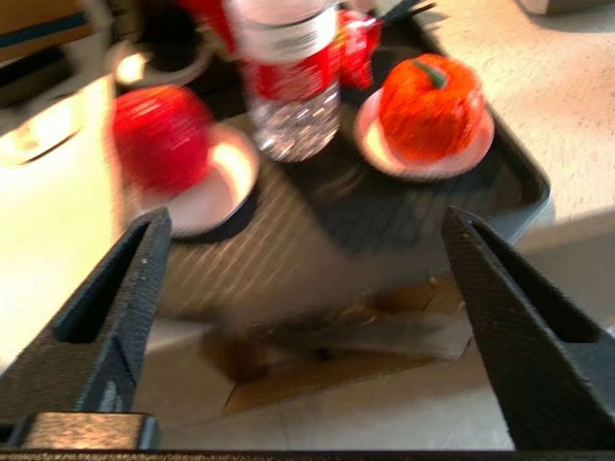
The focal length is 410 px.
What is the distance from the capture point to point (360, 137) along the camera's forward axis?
1.140ft

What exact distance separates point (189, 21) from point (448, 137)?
0.971 feet

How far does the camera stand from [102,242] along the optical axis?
341 mm

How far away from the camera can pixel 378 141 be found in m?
0.340

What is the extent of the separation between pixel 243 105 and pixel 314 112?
11.3cm

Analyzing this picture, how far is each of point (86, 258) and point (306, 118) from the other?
0.712ft

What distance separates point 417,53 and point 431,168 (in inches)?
5.71

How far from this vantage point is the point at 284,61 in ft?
0.883

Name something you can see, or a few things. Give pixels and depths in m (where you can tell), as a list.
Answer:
- clear bottle (292, 77)
- orange-red fruit (430, 115): 0.300 m
- pale counter (567, 108)
- deeper red fruit (161, 138)
- dark tray (375, 204)
- small pink dish (461, 157): 0.323 m

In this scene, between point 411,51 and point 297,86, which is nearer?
point 297,86

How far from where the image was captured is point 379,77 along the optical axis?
1.275ft

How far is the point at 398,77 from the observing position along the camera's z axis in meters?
0.315

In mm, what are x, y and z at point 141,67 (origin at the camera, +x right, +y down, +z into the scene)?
(-177, -174, 424)

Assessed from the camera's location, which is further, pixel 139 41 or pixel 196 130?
pixel 139 41

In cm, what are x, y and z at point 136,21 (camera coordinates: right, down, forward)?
(-17.5, -21.4, 40.5)

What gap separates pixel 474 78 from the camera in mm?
306

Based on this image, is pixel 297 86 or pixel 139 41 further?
pixel 139 41

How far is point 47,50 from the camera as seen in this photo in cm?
44.1
